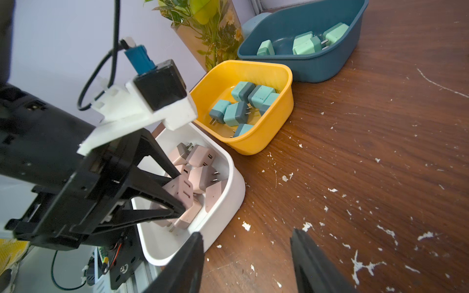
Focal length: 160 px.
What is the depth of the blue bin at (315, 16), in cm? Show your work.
Physical size ≈ 25.0 cm
Opposite edges: (244, 41), (357, 41)
Size in pixels = 357 - 244 = 113 px
Depth = focal length * physical size / size in pixels = 160 * 25.0 / 113 = 35.4 cm
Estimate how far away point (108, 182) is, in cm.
13.0
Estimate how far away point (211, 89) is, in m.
0.420
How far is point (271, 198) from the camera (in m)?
0.246
